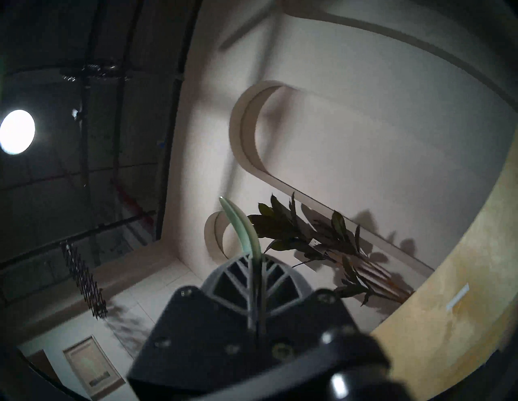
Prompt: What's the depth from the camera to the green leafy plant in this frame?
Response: Estimated at 142.0cm.

